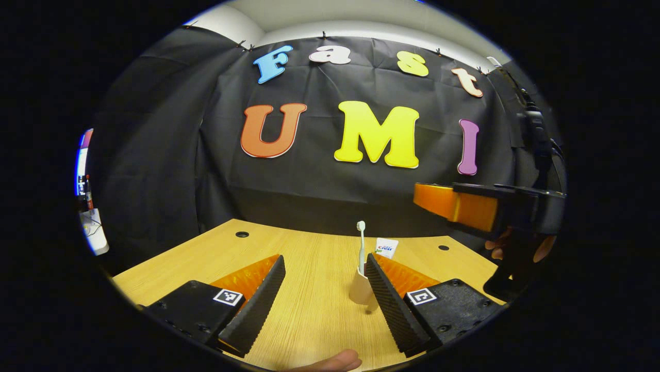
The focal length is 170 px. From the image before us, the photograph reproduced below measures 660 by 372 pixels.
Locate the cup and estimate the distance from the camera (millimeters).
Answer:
(359, 290), 261 millimeters

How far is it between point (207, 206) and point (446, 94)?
4.184ft

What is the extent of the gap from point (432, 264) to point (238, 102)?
104.6cm

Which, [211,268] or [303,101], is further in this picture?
[303,101]

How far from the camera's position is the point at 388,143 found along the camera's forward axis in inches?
22.45

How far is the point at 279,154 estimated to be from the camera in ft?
1.99

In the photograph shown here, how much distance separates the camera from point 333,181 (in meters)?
0.60

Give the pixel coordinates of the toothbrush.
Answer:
(361, 243)

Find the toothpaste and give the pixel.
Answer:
[387,248]

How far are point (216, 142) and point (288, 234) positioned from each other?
0.54 m

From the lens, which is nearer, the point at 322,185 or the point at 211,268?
the point at 211,268

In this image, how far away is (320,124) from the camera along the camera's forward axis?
601mm

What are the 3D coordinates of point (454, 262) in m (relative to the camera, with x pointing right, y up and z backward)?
(0.429, -0.281, -0.385)

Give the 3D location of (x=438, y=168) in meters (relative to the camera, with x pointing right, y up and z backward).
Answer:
(0.436, 0.094, -0.546)

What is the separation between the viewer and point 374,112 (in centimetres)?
56.6

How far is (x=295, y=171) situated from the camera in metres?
0.61

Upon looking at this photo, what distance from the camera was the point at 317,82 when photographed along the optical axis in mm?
591

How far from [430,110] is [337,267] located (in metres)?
0.76

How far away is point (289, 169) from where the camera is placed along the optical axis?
608mm

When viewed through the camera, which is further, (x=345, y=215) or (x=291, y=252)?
(x=345, y=215)
